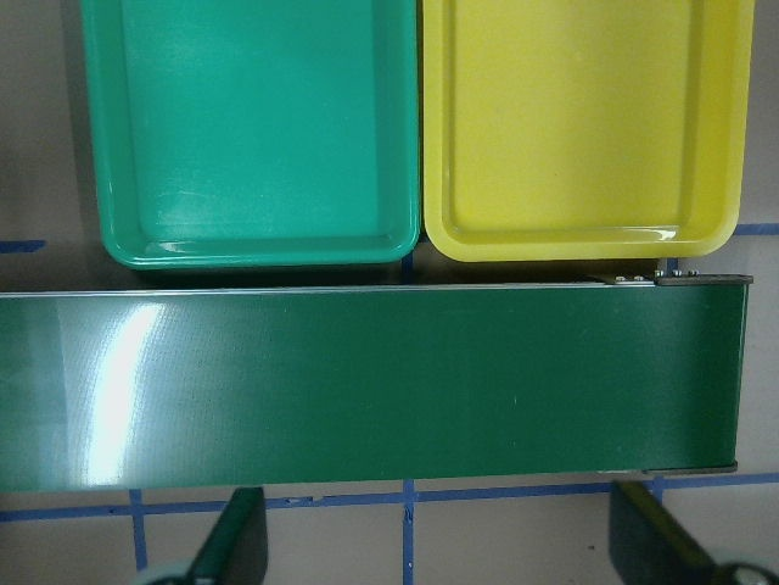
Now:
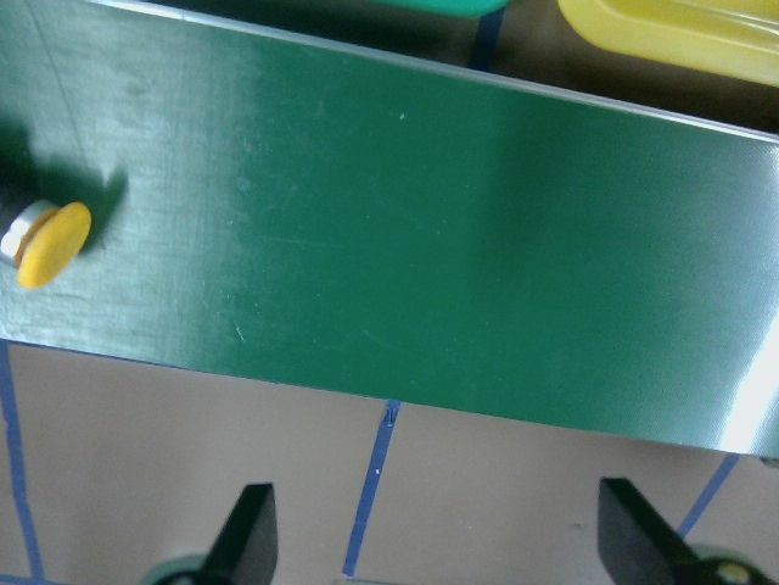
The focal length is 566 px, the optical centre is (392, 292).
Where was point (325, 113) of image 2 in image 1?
[332, 323]
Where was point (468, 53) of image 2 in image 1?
[399, 276]
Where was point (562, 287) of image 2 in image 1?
[477, 385]
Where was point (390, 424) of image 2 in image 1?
[410, 522]
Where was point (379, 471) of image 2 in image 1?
[411, 563]
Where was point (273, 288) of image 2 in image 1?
[319, 422]
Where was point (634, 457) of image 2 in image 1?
[588, 509]
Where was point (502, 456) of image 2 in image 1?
[495, 530]
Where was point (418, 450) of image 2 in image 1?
[435, 539]
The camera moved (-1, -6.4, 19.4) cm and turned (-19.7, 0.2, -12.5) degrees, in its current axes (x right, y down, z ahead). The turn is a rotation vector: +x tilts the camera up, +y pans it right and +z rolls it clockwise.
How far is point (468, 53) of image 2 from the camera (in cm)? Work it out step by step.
Same point in image 1: (399, 276)
Lens distortion: small
Without the rotation = (399, 276) rotated by (19.7, -0.2, 12.5) degrees = (423, 75)
Parallax in x = 423 − 468 = -45 px
Pixels from centre = 423 − 392 = 31 px
Depth = (focal length × move right − pixels from centre × move ahead) ÷ parallax = (566 × (-1) − 31 × 19.4) ÷ (-45) = (-566 − 601.4) ÷ (-45) = -1167.4 ÷ (-45) = 25.9 cm
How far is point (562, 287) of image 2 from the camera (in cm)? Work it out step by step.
Same point in image 1: (477, 385)
Lens distortion: small
Without the rotation = (477, 385) rotated by (19.7, -0.2, 12.5) degrees = (474, 206)
Parallax in x = 474 − 562 = -88 px
Pixels from centre = 474 − 392 = 82 px
Depth = (focal length × move right − pixels from centre × move ahead) ÷ parallax = (566 × (-1) − 82 × 19.4) ÷ (-88) = (-566 − 1590.8) ÷ (-88) = -2156.8 ÷ (-88) = 24.5 cm
